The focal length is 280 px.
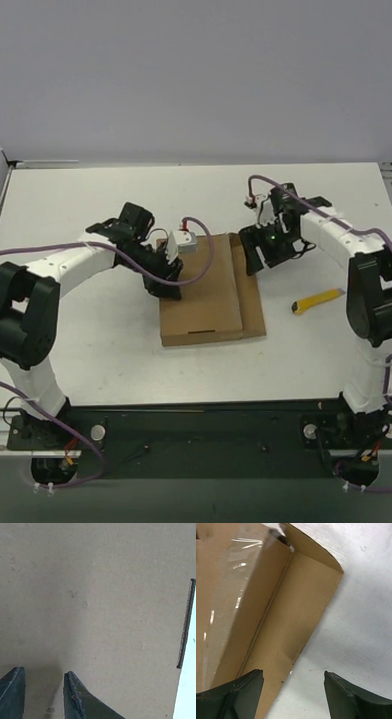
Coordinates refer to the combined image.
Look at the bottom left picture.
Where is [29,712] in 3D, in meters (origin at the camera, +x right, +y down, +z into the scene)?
(-0.039, 0.052, 0.149)

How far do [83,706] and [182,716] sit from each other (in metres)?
0.208

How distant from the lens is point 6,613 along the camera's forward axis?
0.145 metres

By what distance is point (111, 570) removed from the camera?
0.582ft

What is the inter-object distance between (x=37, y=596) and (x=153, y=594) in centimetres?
7.9

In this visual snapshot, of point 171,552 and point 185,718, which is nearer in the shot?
point 171,552

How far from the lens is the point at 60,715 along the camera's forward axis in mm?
159

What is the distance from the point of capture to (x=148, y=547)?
0.191 m

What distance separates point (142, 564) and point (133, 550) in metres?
0.011

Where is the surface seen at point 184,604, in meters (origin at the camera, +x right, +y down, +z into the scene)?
(0.058, -0.011, 0.203)

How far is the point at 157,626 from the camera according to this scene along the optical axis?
7.56 inches

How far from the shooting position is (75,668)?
16.5 centimetres

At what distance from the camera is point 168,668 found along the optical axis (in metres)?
0.195

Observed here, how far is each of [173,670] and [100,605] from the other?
7.1 cm

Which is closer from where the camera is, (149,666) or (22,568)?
(22,568)

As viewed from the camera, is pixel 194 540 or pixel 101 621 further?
pixel 194 540

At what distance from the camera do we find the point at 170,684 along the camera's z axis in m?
0.195

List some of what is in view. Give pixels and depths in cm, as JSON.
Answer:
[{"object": "lid", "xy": [40, 578], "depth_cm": 15.6}]
